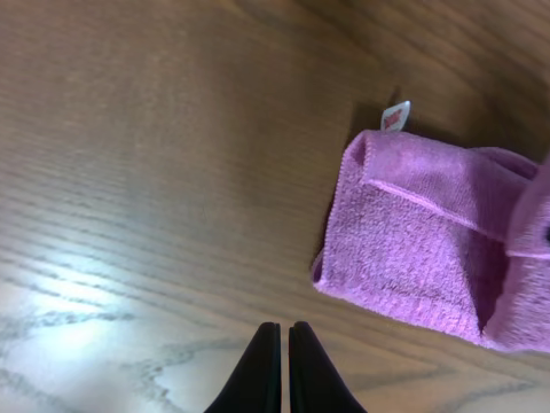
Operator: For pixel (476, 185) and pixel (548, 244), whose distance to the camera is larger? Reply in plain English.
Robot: Comparing pixel (548, 244) and pixel (476, 185), the more distant object is pixel (476, 185).
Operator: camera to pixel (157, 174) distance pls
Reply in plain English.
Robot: From where the picture was taken, pixel (157, 174) is about 0.209 m away.
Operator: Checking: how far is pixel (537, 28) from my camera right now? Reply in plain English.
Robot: Pixel (537, 28) appears at a camera distance of 0.253 m.
